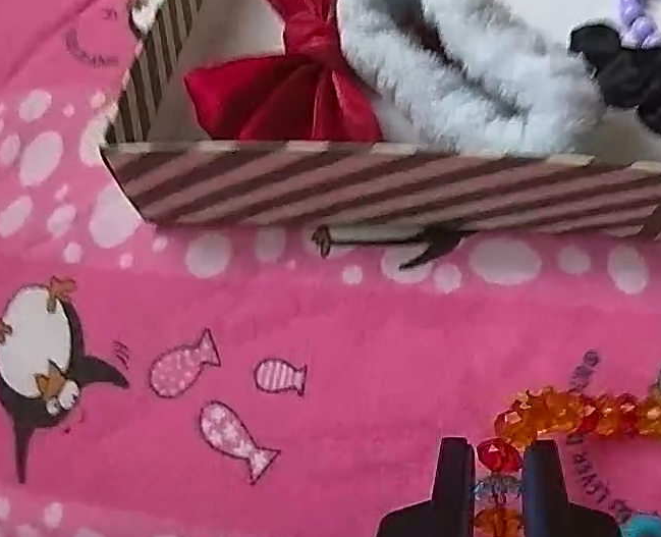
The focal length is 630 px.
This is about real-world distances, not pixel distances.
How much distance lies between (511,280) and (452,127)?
0.148 ft

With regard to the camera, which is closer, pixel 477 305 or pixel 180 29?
pixel 477 305

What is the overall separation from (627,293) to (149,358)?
13.2 centimetres

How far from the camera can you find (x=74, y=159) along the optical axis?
0.202m

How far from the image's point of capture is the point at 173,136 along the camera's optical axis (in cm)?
18.9

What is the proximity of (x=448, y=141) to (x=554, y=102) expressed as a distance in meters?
0.027

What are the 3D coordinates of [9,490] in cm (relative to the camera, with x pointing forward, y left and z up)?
(15.1, 9.3, -5.7)

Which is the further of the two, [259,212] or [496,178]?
[259,212]

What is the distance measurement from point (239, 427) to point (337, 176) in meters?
0.066

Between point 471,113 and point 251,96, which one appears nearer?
point 471,113

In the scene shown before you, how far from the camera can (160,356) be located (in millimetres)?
166

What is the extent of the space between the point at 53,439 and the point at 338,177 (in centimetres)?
10.4

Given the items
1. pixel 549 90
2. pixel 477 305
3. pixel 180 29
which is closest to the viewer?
pixel 549 90

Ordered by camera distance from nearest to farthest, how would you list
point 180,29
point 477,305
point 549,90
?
1. point 549,90
2. point 477,305
3. point 180,29

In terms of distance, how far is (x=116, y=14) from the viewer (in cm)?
23.3

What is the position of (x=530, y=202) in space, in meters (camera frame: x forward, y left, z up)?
(0.154, -0.050, 0.017)

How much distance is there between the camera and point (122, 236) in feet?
0.609

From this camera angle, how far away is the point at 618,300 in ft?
0.516

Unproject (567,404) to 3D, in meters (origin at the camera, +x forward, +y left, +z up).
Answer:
(0.142, -0.057, -0.033)

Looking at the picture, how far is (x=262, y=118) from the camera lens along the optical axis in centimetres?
17.7

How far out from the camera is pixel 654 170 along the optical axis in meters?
0.133

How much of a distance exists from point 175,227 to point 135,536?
0.087 metres

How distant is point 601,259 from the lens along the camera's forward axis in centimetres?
16.3
